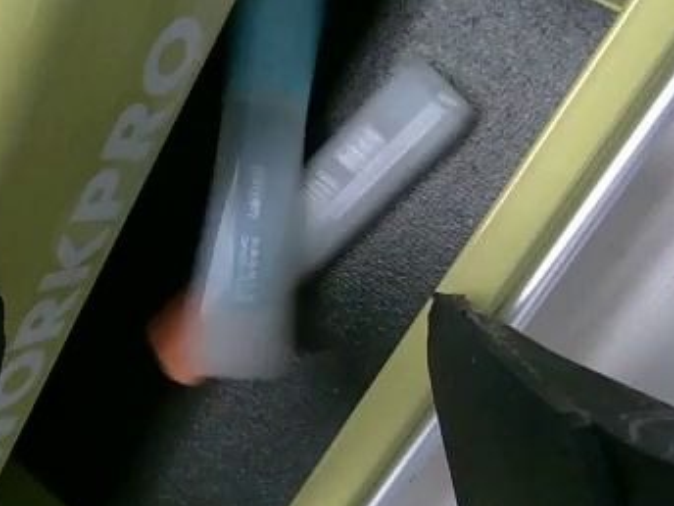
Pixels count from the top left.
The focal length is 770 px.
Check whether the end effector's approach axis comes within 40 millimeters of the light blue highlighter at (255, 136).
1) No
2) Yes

2)

